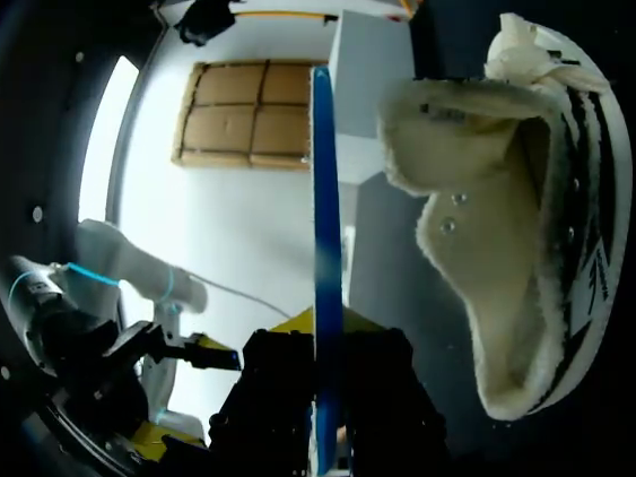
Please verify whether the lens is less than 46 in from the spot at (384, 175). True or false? True.
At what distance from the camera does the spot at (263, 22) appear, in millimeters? Looks like 1389 mm.
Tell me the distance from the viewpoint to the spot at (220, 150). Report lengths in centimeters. I'd say 137.5 cm.
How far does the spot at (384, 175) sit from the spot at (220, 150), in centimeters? 125.4 cm or so.
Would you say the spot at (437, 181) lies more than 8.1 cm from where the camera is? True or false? True.
